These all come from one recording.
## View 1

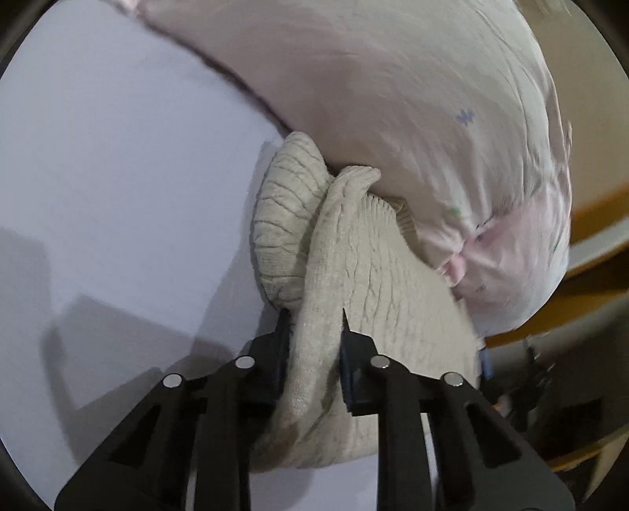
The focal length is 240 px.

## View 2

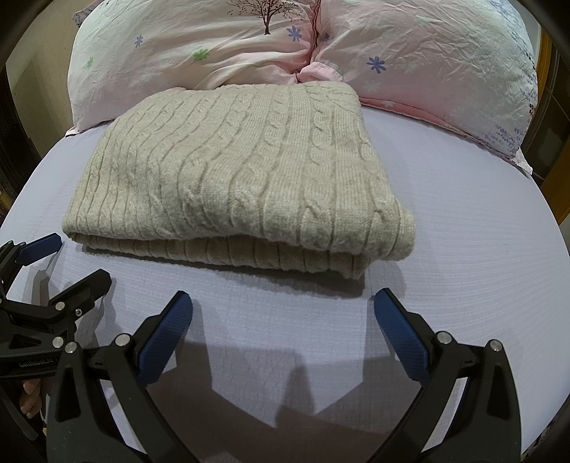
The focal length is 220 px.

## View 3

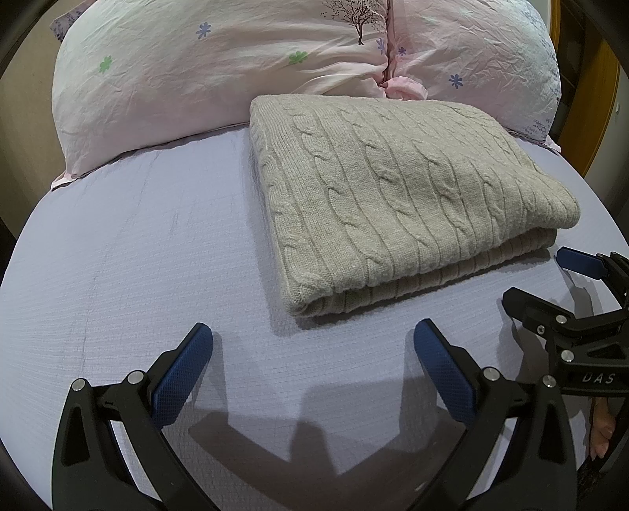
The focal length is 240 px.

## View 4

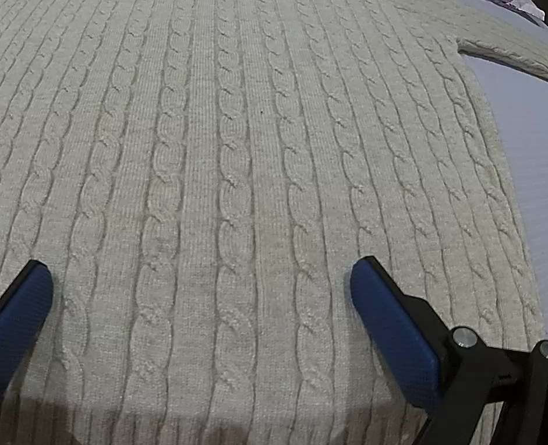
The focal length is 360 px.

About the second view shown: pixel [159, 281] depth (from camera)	12.6 cm
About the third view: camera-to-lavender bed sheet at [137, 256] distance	13.8 cm
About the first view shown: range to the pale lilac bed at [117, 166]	7.6 cm
